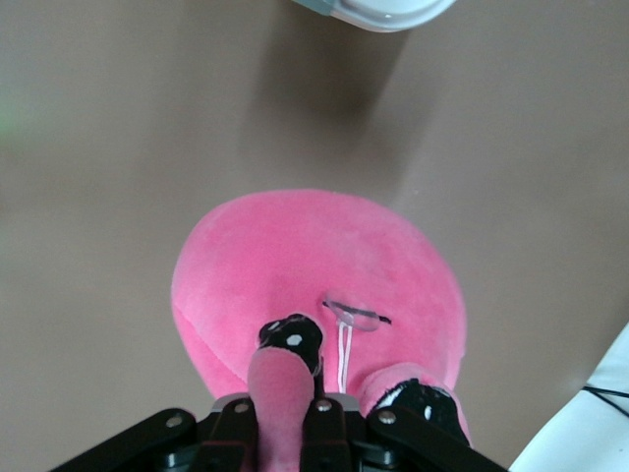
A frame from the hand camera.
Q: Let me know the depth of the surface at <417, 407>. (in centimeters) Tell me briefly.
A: In this image, the depth of the surface at <417, 407> is roughly 14.0 cm.
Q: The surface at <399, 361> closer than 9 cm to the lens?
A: no
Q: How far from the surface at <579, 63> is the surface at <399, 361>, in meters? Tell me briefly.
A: The distance from the surface at <399, 361> to the surface at <579, 63> is 0.433 m.
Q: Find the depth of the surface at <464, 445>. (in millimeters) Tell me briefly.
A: The z-distance from the camera to the surface at <464, 445> is 96 mm.
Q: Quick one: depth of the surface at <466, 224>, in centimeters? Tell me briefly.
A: The depth of the surface at <466, 224> is 51.1 cm.
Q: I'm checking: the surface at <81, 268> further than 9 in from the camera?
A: yes
